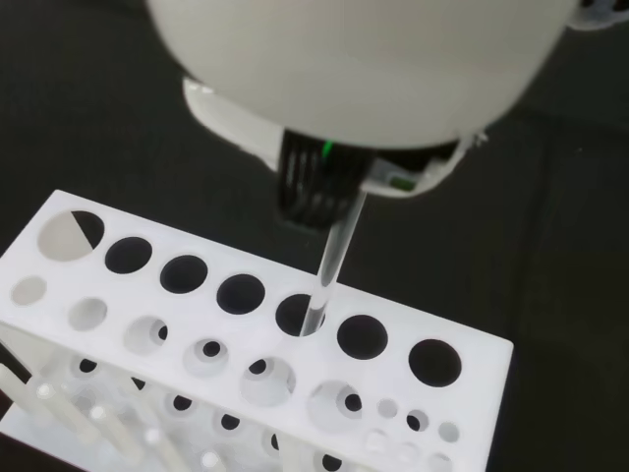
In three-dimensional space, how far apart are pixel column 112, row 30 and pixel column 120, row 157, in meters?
Estimated: 0.145 m.

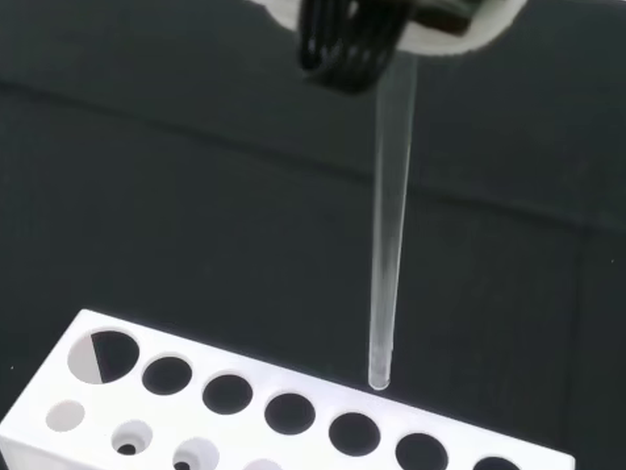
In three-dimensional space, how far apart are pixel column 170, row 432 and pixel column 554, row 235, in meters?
Estimated: 0.328 m.

